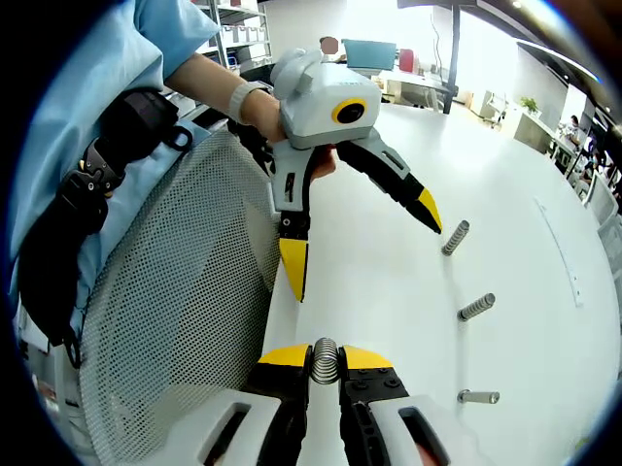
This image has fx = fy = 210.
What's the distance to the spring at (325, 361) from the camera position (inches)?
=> Approx. 3.8 inches
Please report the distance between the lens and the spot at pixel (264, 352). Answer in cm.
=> Approx. 19.1 centimeters
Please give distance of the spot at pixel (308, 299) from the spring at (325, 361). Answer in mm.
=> Approx. 125 millimeters
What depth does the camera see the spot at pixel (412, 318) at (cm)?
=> Approx. 19.8 centimeters
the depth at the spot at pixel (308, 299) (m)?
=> Approx. 0.221 meters
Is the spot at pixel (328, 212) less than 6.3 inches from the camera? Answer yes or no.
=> No
